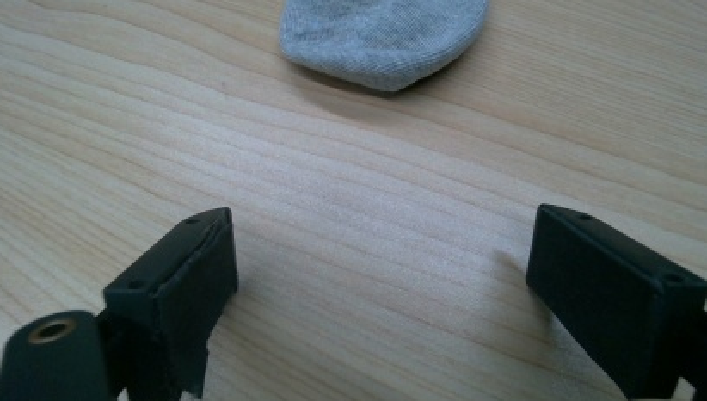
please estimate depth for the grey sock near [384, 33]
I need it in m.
Around 0.136 metres.
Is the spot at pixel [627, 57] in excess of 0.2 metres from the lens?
No.
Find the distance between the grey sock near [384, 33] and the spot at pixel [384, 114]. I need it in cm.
Looks like 3.1 centimetres.
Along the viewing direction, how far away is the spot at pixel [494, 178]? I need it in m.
0.119 metres or so.
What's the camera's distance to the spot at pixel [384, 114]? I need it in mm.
130 millimetres.
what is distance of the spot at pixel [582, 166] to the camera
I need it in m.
It's about 0.121 metres away.
